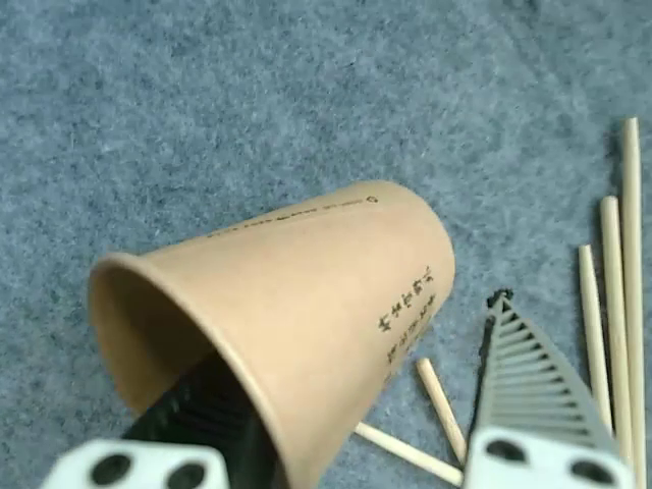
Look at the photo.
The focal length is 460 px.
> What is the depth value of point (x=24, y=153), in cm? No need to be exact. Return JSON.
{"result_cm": 18}
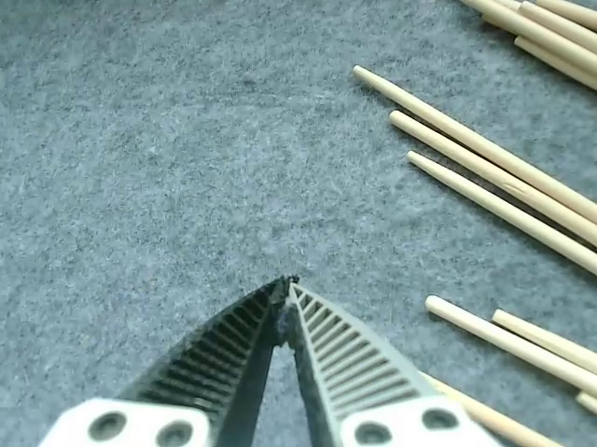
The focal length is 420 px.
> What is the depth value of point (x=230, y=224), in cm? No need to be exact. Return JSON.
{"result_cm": 18}
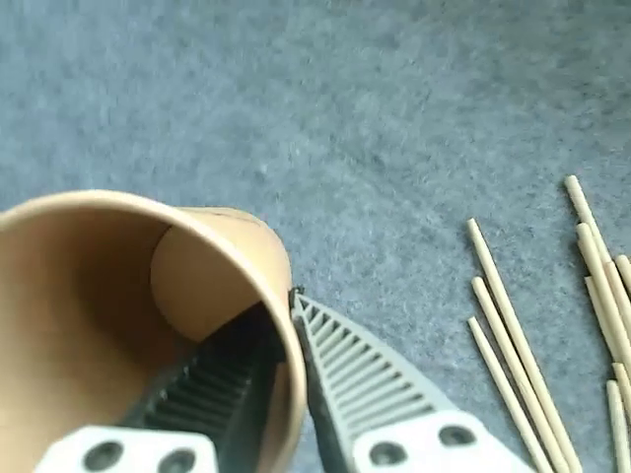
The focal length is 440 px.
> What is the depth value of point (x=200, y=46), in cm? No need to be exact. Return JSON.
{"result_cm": 24}
